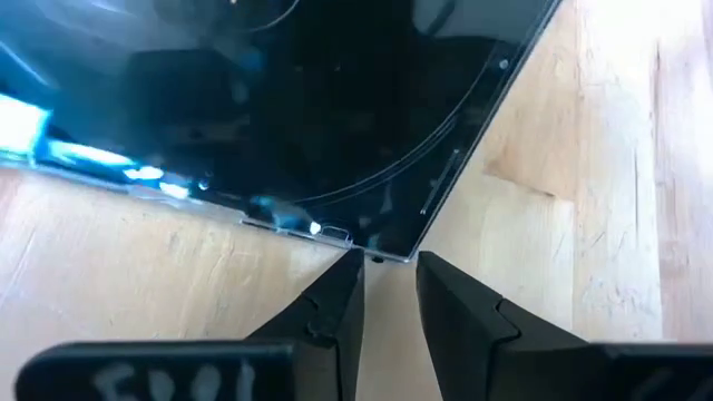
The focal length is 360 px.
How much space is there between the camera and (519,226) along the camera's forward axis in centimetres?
12.8

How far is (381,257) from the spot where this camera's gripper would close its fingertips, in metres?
0.005

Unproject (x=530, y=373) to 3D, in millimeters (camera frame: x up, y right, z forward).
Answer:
(-24, 24, 50)

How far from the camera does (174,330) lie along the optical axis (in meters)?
0.090

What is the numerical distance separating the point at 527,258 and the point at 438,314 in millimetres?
56

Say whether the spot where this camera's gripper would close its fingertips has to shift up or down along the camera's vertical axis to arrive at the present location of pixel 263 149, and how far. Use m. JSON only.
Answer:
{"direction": "up", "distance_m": 0.034}

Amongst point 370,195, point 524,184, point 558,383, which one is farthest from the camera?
point 524,184

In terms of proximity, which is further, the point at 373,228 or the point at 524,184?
the point at 524,184

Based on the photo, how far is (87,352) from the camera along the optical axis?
0.035 meters

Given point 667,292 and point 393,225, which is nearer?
point 393,225

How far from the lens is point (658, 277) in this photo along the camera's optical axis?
0.144 m

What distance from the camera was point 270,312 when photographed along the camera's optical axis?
0.098 meters

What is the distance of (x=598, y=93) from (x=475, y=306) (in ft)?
0.448

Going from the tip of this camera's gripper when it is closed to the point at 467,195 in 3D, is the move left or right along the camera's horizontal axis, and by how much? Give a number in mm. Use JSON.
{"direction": "right", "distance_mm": 27}

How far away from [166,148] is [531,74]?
13.7cm

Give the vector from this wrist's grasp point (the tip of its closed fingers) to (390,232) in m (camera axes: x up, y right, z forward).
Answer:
(0.011, -0.001, 0.000)

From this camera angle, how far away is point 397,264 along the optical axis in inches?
4.41

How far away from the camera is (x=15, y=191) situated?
0.285 feet

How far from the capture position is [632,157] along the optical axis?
15.4 centimetres

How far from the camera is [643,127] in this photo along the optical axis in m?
0.161

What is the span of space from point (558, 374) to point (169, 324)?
0.283ft

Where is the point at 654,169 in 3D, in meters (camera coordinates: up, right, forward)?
(0.015, 0.130, 0.157)

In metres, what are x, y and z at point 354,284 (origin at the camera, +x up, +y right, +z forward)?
(-0.018, -0.001, 0.083)

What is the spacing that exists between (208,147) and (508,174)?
101 millimetres

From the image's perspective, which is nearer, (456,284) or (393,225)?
(456,284)

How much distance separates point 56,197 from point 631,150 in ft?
0.675

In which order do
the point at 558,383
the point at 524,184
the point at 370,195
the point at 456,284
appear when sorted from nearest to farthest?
1. the point at 558,383
2. the point at 456,284
3. the point at 370,195
4. the point at 524,184
